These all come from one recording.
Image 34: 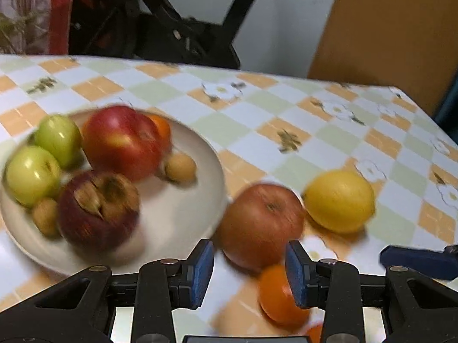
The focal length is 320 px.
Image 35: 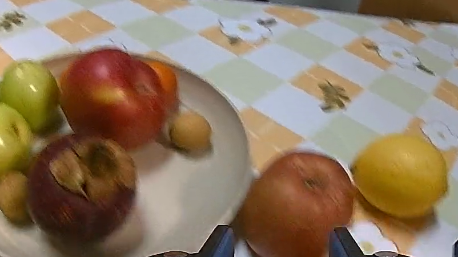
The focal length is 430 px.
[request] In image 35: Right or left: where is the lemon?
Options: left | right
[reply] right
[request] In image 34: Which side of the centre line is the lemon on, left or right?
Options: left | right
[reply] right
